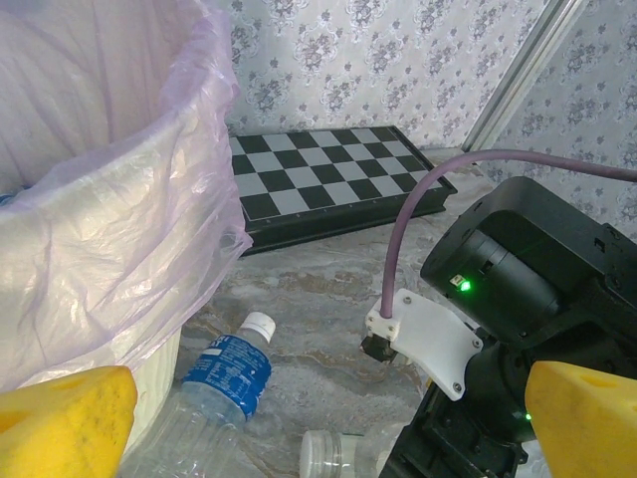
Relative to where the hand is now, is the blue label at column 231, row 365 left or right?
Left
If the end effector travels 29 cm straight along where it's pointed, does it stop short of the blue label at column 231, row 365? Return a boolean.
False
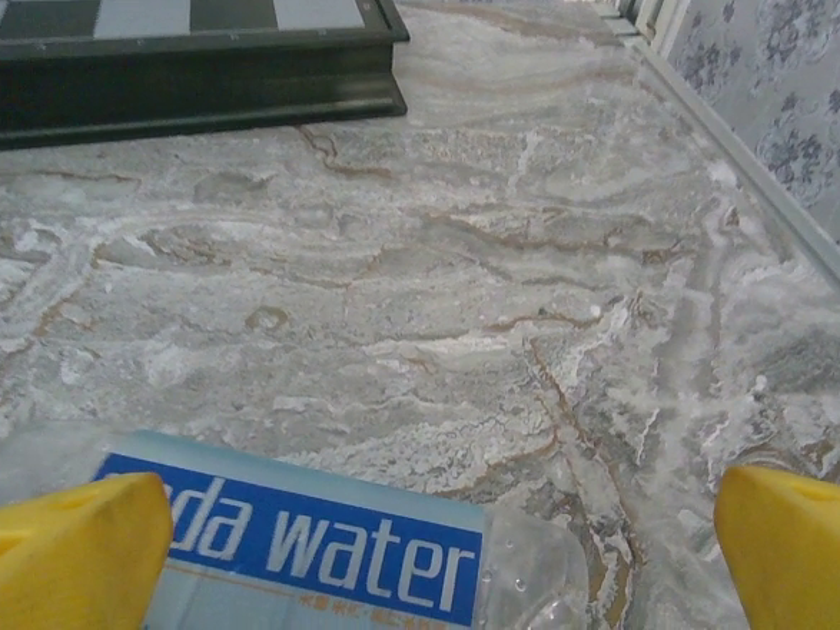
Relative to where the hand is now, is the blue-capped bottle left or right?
Left
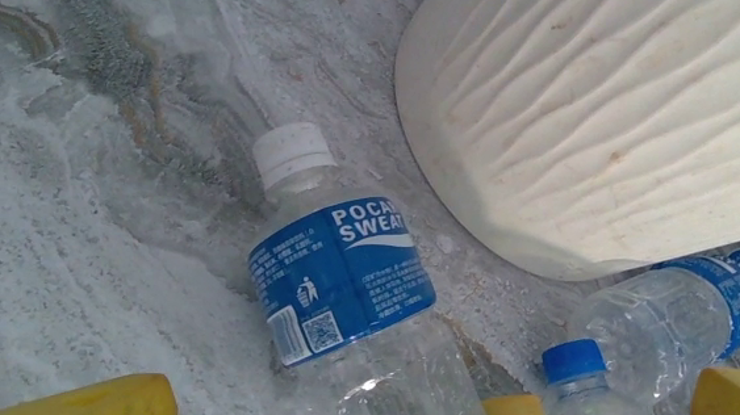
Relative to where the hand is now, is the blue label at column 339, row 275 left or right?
Left
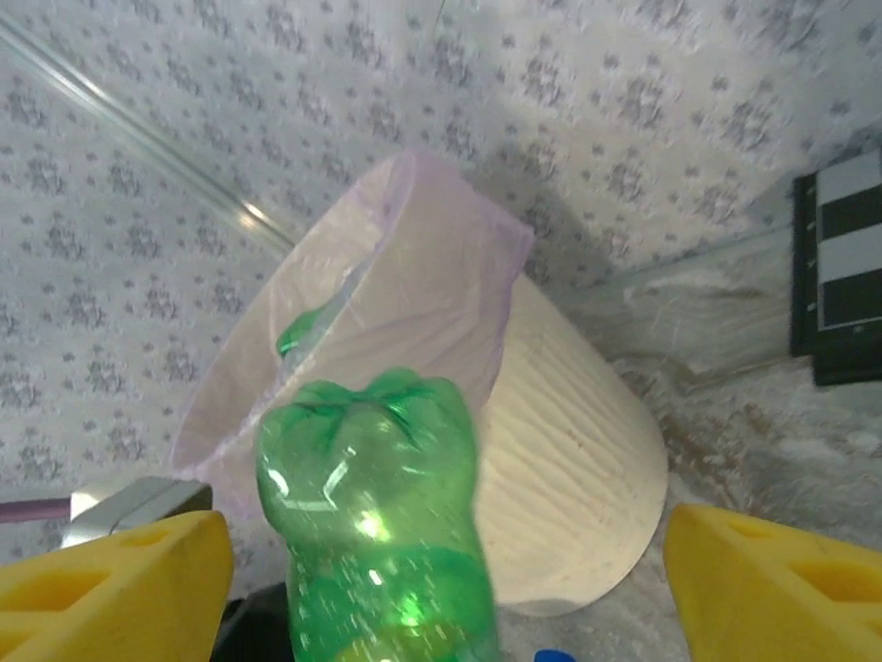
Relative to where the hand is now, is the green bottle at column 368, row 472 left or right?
Left
